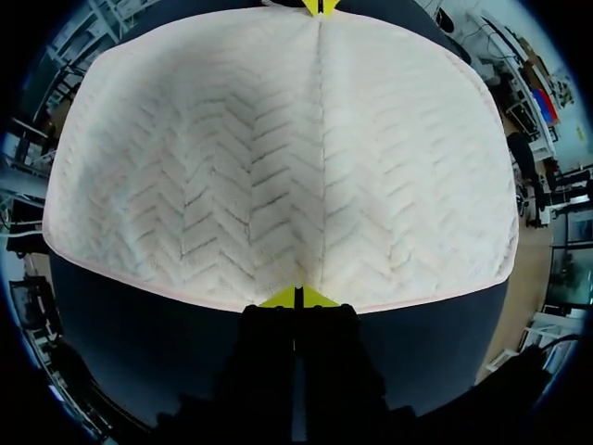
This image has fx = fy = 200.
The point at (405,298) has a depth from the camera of 125 millimeters.
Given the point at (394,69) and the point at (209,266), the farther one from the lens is the point at (394,69).
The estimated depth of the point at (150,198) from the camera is 119 millimeters.
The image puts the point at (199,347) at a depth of 115 millimeters.
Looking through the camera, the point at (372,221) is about 127 millimeters away.
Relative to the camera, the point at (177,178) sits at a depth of 122 millimeters.
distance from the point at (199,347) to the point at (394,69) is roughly 315 millimeters
